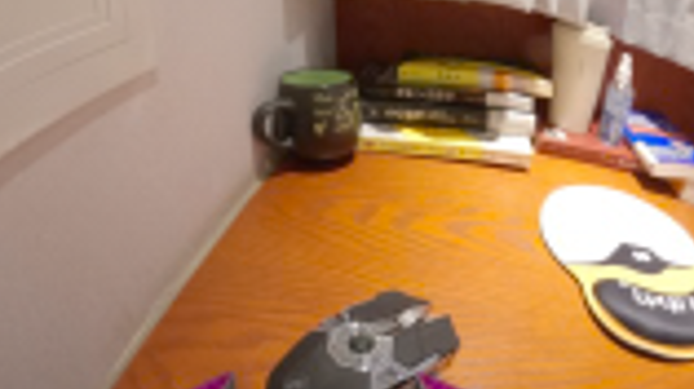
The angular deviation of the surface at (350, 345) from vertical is 83 degrees.
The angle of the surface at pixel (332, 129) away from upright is 4 degrees.
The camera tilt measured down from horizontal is 32 degrees.
